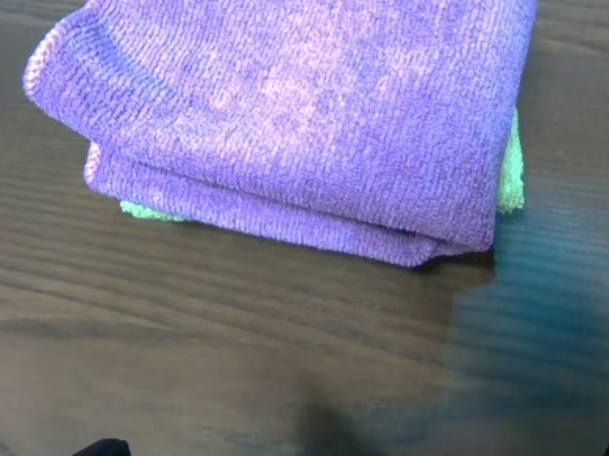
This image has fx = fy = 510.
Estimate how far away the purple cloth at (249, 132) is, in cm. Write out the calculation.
Physical span: about 13.5 cm
Opposite edges: (78, 132), (508, 132)
Span in pixels = 508 - 78 = 430 px
Depth = focal length * physical span / span in pixels = 510 * 13.5 / 430 = 16.0 cm
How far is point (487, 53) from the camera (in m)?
0.156
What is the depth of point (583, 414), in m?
0.173
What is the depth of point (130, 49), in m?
0.160
